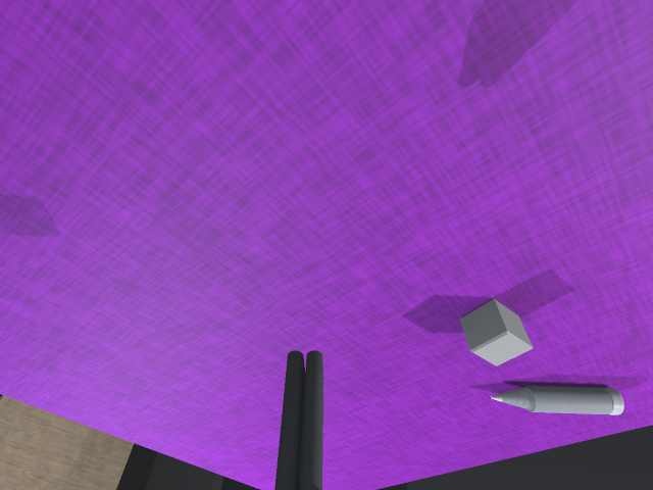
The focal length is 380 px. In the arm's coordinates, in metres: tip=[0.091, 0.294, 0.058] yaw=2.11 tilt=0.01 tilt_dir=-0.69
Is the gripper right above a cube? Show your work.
Cube: at (495, 333)
Where the gripper would land: (314, 239)
Error right in the picture ≈ 0.096 m
Error up in the picture ≈ -0.049 m
Picture right, in the arm's axes = (cos(yaw), sin(yaw)) = (cos(2.11), sin(2.11)) = (-0.513, 0.858)
Picture up, in the arm's axes = (-sin(yaw), cos(yaw)) = (-0.858, -0.513)
Move = error right * picture right + error up * picture up = 0.096 * (-0.513, 0.858) + (-0.049) * (-0.858, -0.513) = (-0.007, 0.108) m
New position = tip + move = (0.091, 0.294) + (-0.007, 0.108) = (0.084, 0.402) m
Distance to move = sqrt((-0.007)^2 + 0.108^2) = 0.108 m
Lined up (within 0.02 m)? 0.108 >= 0.02, so no
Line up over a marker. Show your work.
Marker: at (564, 399)
Where the gripper would land: (314, 239)
Error right in the picture ≈ 0.170 m
Error up in the picture ≈ -0.138 m
Picture right, in the arm's axes = (cos(yaw), sin(yaw)) = (cos(2.11), sin(2.11)) = (-0.513, 0.858)
Picture up, in the arm's axes = (-sin(yaw), cos(yaw)) = (-0.858, -0.513)
Move = error right * picture right + error up * picture up = 0.170 * (-0.513, 0.858) + (-0.138) * (-0.858, -0.513) = (0.031, 0.217) m
New position = tip + move = (0.091, 0.294) + (0.031, 0.217) = (0.122, 0.511) m
Distance to move = sqrt(0.031^2 + 0.217^2) = 0.219 m
Lined up to begin with (within 0.02 m)? 0.219 >= 0.02, so no
